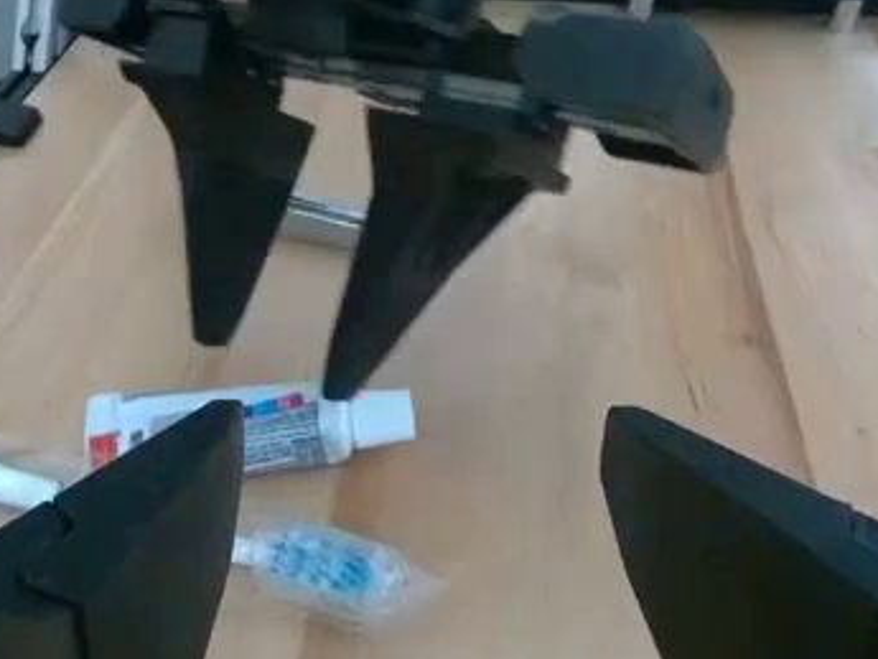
Relative to the jaws, the side-to-side position of the white mini toothpaste tube near 309,431 is 0.026 meters to the left.
The fingertips would draw even with the white mini toothpaste tube near 309,431 after a forward move of 0.114 meters.
